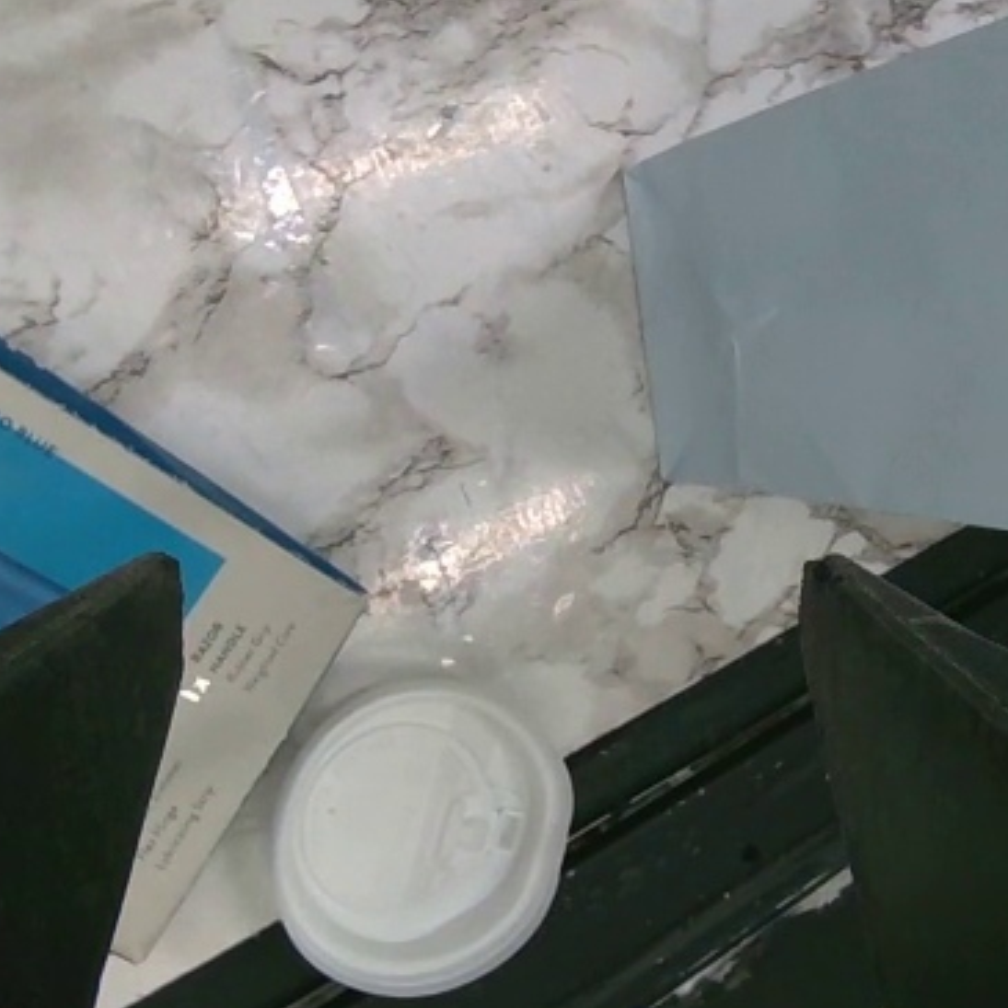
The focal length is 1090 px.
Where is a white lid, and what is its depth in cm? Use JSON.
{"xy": [423, 818], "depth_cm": 33.3}
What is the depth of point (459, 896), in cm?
33.5
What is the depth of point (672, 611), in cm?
38.5
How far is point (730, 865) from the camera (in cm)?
39.9
